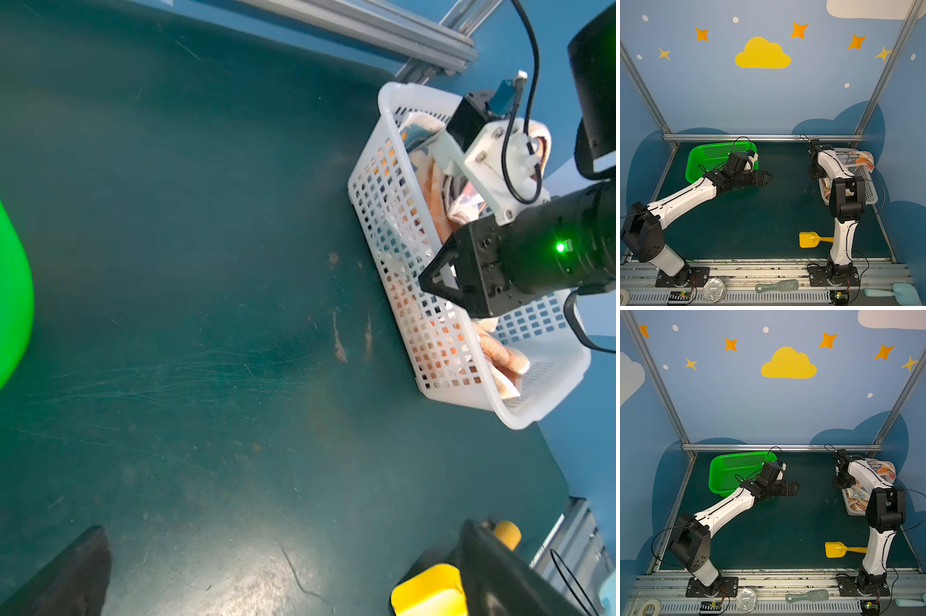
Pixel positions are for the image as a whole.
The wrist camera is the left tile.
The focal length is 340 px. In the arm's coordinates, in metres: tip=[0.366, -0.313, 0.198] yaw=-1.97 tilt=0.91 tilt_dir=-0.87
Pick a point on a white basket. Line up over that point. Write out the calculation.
White basket: pixel (514, 421)
Where the gripper would land: (148, 480)
Error right in the picture ≈ 0.304 m
Error up in the picture ≈ 0.039 m
Picture right, in the arm's axes = (cos(yaw), sin(yaw)) = (cos(-1.97), sin(-1.97)) = (-0.389, -0.921)
Picture up, in the arm's axes = (-sin(yaw), cos(yaw)) = (0.921, -0.389)
Move = error right × picture right + error up × picture up = 0.304 × (-0.389, -0.921) + 0.039 × (0.921, -0.389) = (-0.082, -0.295) m
New position = tip + move = (0.366, -0.313) + (-0.082, -0.295) = (0.284, -0.608) m
Length of the move = √((-0.082)² + (-0.295)²) = 0.306 m
Already lined up (within 0.02 m)? 0.306 ≥ 0.02, so no
